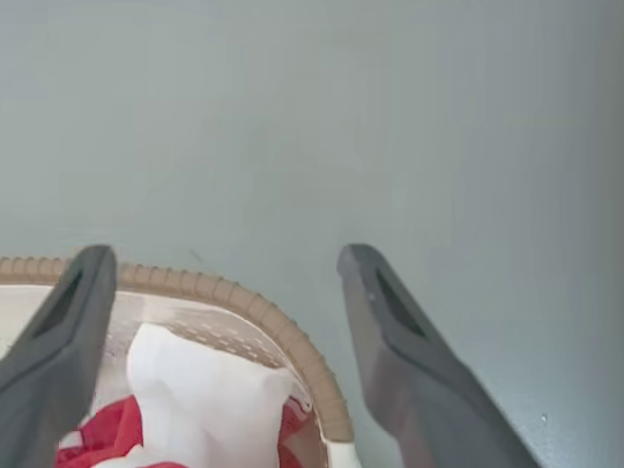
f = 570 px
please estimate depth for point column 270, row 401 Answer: Point column 270, row 401 has a depth from the camera of 25 cm.
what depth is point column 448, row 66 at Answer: Point column 448, row 66 sits 38 cm from the camera.
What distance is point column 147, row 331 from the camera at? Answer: The camera sees point column 147, row 331 at a depth of 26 cm.
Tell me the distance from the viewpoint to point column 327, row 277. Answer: The image puts point column 327, row 277 at a depth of 34 cm.
